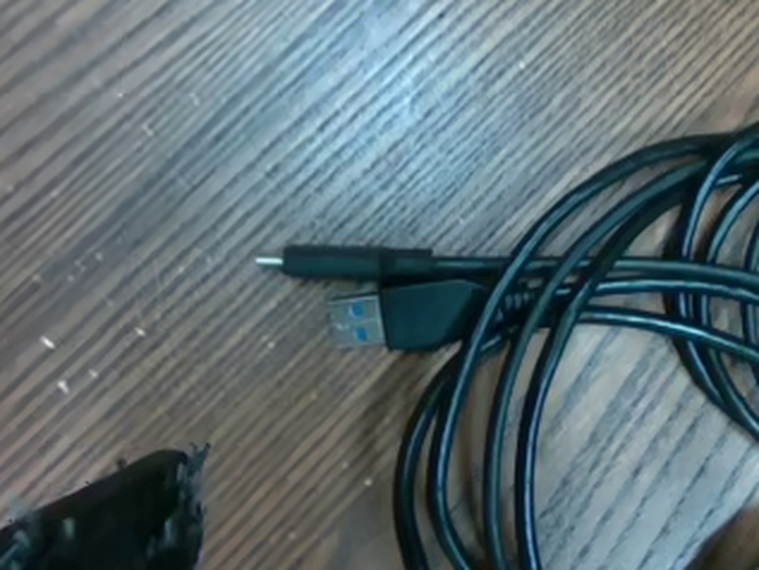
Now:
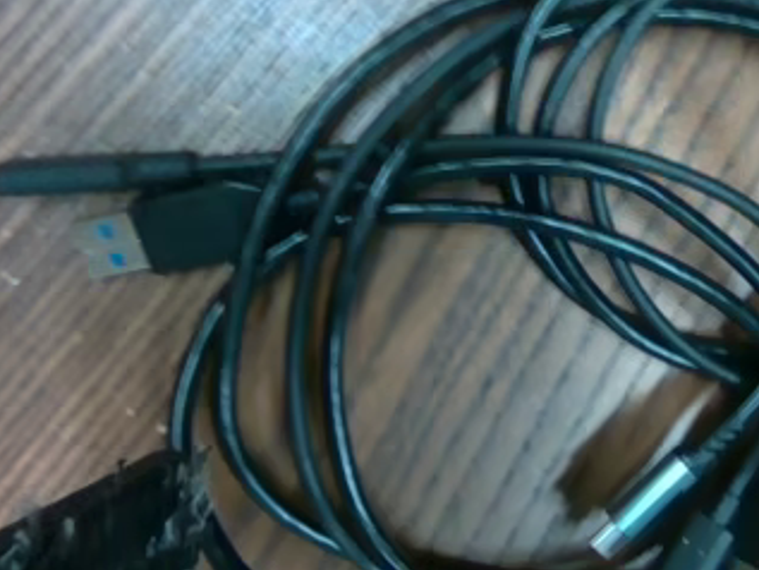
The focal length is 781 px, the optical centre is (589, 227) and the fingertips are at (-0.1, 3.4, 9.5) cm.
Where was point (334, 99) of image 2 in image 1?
[550, 221]
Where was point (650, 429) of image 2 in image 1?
out of view
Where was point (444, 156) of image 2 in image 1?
[627, 273]
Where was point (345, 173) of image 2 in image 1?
[554, 281]
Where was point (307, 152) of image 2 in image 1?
[524, 262]
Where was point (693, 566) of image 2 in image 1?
out of view
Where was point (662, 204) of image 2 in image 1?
out of view
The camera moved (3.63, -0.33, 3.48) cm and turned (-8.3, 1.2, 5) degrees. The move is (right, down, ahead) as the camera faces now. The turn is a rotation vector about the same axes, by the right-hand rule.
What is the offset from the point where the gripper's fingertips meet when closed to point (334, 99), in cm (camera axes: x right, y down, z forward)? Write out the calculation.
Same point in image 1: (550, 221)
Lens distortion: small
Without the rotation = (550, 221) rotated by (8.3, -1.2, -5) degrees = (528, 111)
Parallax in x = 528 - 334 = 194 px
Pixels from centre = 528 - 589 = -61 px
Depth = (focal length · move right - pixels from centre · move ahead) / parallax = (781 · 3.63 - (-61) · 3.48) / 194 = (2835.03 - (-212.28)) / 194 = 3047.31 / 194 = 15.7 cm
Right of the camera = (x - centre x) · depth / focal length = (334 - 589) · 15.7 / 781 = -5.1 cm
Down from the camera = (y - centre y) · depth / focal length = (99 - 227) · 15.7 / 781 = -2.6 cm
Offset = (right, down, depth) - fingertips = (-5.1, -2.6, 15.7) - (-0.1, 3.4, 9.5) = (-5.0, -6.0, 6.2) cm
Would the fingertips close on that exact spot? no
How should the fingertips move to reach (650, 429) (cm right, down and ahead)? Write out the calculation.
Same point in image 1: out of view, so can't triangulate
Estimated depth ≈ 19.0 cm
Right of the camera = (x - centre x) · depth / focal length = (650 - 589) · 19.0 / 781 = 1.5 cm
Down from the camera = (y - centre y) · depth / focal length = (429 - 227) · 19.0 / 781 = 4.9 cm
Offset = (right, down, depth) - fingertips = (1.5, 4.9, 19.0) - (-0.1, 3.4, 9.5) = (1.6, 1.5, 9.5) cm
Would the fingertips close on that exact spot? no
